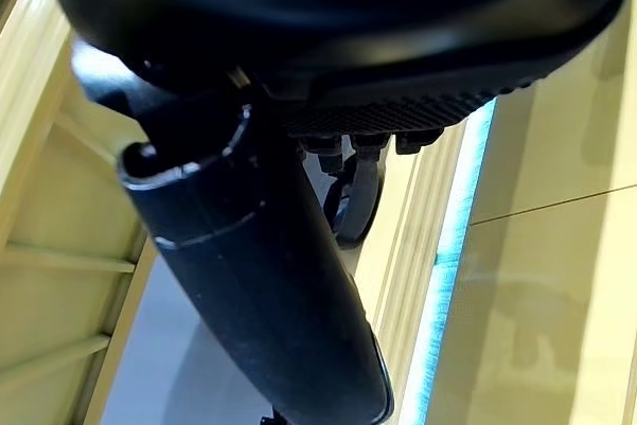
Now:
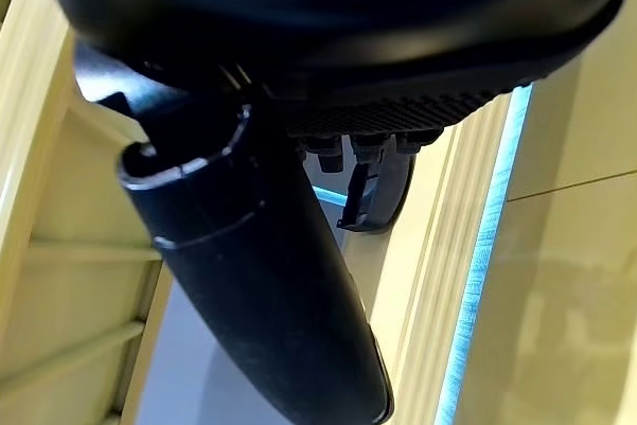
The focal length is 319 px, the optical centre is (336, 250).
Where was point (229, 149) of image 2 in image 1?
on the gripper
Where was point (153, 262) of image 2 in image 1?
[123, 274]
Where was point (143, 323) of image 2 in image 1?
[109, 337]
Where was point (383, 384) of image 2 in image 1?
on the gripper
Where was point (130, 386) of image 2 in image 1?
[91, 404]
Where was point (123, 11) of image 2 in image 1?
on the gripper
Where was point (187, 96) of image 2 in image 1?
on the gripper
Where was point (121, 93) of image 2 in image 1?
on the gripper
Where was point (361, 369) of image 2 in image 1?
on the gripper
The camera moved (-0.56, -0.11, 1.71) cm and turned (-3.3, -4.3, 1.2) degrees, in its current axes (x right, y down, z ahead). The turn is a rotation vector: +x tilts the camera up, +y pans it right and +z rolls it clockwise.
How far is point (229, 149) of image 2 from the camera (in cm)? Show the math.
In image 1: it moves with the camera, so can't triangulate
Depth by eye ≈ 4.8 cm
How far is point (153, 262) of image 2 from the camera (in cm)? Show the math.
In image 1: (123, 274)
Lens distortion: small
Corrected for the turn = (123, 274) rotated by (3.3, 4.3, -1.2) degrees = (157, 259)
Shift in x = 157 − 153 = 4 px, too small to triangulate
Depth by eye ≈ 45.5 cm
